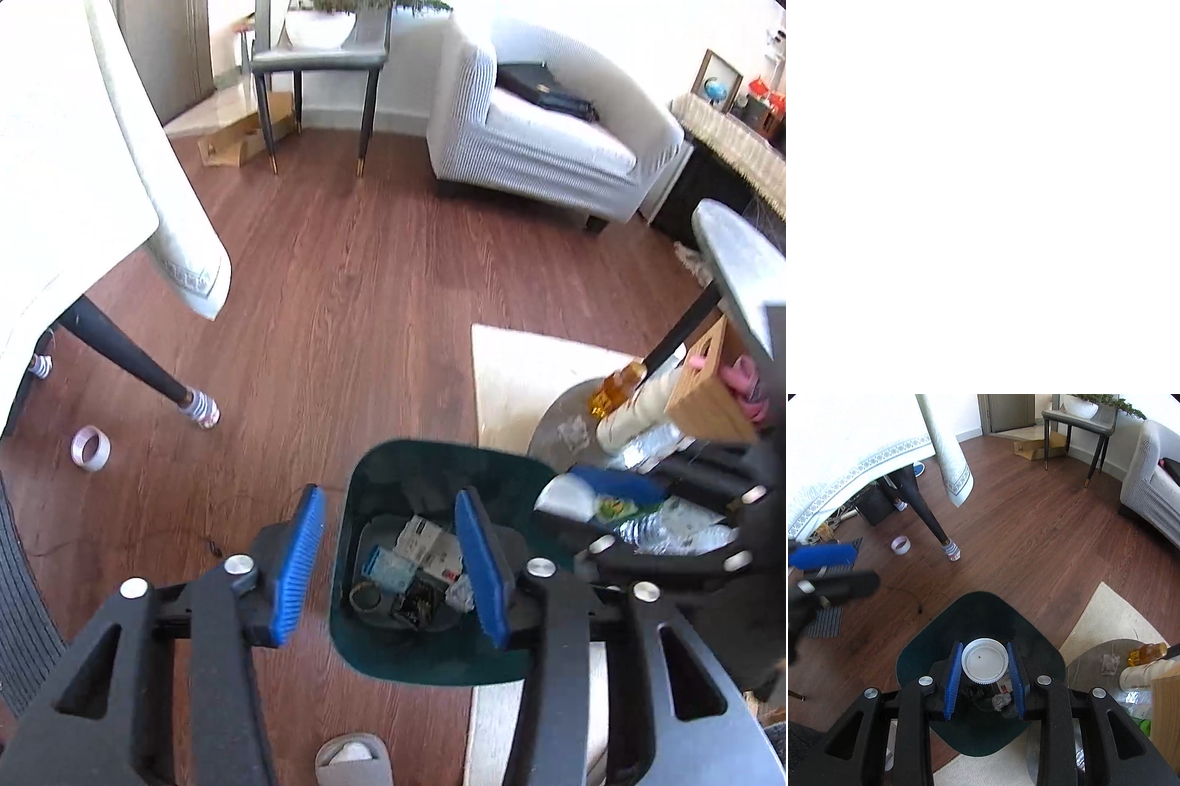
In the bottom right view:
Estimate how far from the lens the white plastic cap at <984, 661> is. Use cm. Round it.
11 cm.
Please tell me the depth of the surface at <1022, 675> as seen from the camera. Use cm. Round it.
8 cm.
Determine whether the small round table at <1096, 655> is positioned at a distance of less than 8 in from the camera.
No.
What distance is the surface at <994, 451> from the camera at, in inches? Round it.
48 in.
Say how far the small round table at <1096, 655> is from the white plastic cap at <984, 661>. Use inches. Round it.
15 in.
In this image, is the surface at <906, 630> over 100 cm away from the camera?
No.
